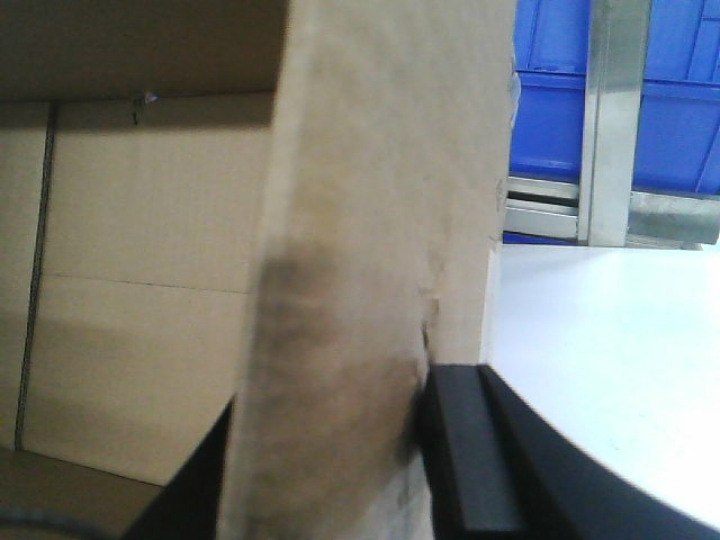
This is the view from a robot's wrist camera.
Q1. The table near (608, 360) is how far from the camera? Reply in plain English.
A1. The estimated depth of the table near (608, 360) from the camera is 605 millimetres.

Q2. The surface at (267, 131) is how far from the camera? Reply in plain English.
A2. The estimated depth of the surface at (267, 131) from the camera is 354 millimetres.

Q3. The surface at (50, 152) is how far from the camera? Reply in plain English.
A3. The estimated depth of the surface at (50, 152) from the camera is 414 millimetres.

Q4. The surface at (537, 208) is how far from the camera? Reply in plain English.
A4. The estimated depth of the surface at (537, 208) from the camera is 818 millimetres.

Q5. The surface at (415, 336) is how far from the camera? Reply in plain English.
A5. The estimated depth of the surface at (415, 336) from the camera is 104 millimetres.

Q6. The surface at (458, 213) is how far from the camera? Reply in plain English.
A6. The estimated depth of the surface at (458, 213) from the camera is 139 millimetres.

